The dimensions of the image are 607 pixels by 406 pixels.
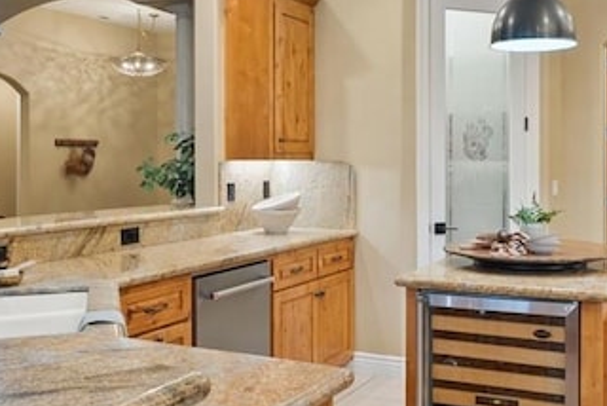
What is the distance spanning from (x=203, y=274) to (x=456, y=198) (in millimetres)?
1959

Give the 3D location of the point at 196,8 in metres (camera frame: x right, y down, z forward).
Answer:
(-0.67, -1.23, 4.47)

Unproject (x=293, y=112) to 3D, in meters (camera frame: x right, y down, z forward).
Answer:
(-0.06, -0.58, 4.53)

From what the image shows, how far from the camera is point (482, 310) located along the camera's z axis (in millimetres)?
2566

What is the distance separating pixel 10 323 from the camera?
2446mm

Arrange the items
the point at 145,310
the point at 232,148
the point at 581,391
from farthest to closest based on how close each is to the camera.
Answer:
the point at 232,148
the point at 145,310
the point at 581,391

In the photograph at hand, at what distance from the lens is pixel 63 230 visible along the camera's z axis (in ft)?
11.4

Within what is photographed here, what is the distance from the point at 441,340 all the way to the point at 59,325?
1332 mm

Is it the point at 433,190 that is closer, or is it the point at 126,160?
the point at 433,190

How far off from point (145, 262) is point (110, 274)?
1.06 ft

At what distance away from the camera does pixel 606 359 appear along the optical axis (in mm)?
2414

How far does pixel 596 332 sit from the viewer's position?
238 centimetres

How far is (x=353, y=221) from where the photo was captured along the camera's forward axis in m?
4.70

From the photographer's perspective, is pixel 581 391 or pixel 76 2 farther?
pixel 76 2

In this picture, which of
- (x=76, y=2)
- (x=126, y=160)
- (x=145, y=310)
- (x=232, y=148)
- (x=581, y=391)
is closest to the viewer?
(x=581, y=391)

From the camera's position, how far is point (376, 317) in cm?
463

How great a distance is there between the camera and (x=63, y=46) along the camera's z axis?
322 inches

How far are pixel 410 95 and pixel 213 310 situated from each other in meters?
1.91

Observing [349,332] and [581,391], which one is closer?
[581,391]

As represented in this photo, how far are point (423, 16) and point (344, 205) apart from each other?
1.36m

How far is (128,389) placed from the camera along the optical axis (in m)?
0.85

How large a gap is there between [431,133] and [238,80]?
1276mm

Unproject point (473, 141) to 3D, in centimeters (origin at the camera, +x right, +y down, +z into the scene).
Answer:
(115, -42, 463)
